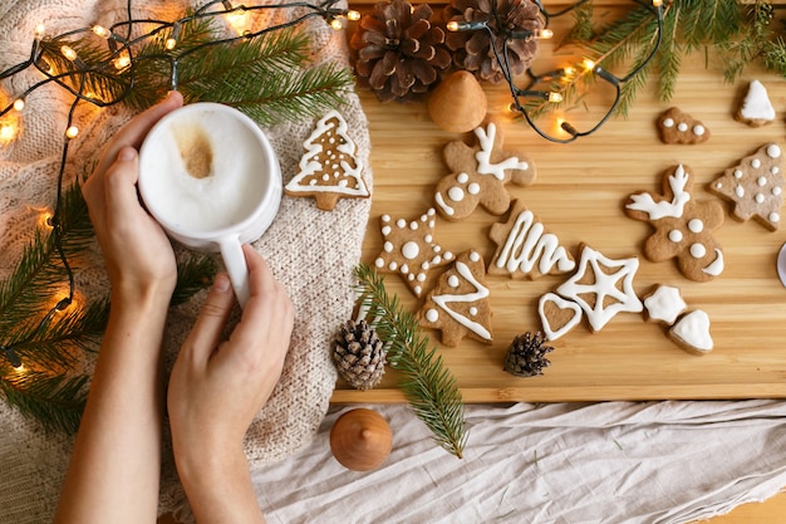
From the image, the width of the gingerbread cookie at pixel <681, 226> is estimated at 6.0 centimetres.
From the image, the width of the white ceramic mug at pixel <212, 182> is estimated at 8.6 centimetres.
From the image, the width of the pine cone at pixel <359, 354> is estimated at 3.4 centimetres.
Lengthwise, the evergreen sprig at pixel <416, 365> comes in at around 14.3 centimetres.
